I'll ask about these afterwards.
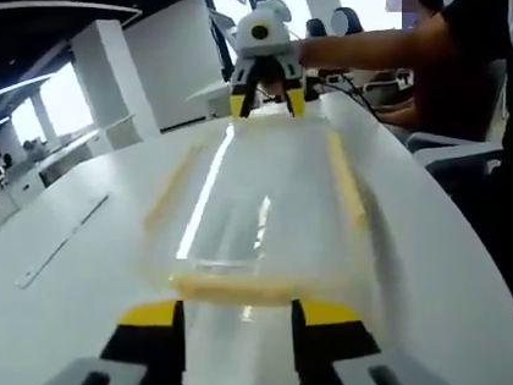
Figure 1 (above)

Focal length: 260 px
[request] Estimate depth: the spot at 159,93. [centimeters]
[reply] 496.3
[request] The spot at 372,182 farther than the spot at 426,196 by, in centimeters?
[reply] 5.2
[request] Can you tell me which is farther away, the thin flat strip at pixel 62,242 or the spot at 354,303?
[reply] thin flat strip at pixel 62,242
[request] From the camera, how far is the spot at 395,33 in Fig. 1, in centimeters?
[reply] 37.1
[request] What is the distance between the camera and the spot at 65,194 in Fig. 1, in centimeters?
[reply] 64.7
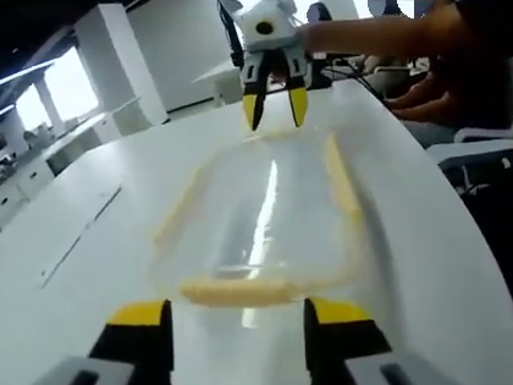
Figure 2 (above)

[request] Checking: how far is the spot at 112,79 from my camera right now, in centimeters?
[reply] 375.9
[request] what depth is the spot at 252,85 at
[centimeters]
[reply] 36.0
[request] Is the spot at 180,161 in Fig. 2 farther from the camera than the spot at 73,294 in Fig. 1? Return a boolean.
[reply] True
